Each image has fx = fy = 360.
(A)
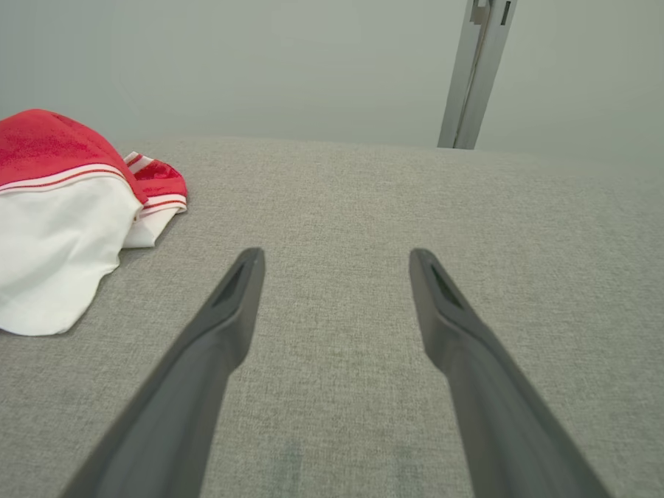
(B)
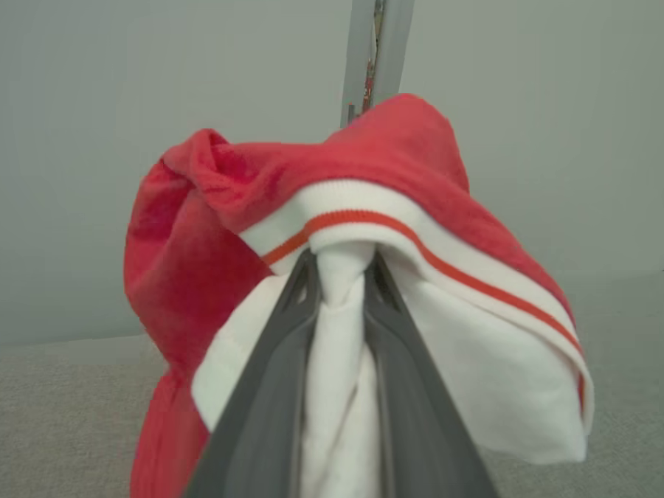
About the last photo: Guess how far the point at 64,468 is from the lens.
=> About 197 mm.
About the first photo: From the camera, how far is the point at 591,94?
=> About 633 mm.
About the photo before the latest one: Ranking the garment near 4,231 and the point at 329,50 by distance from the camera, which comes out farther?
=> The point at 329,50.
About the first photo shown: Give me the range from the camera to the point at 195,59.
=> About 631 mm.
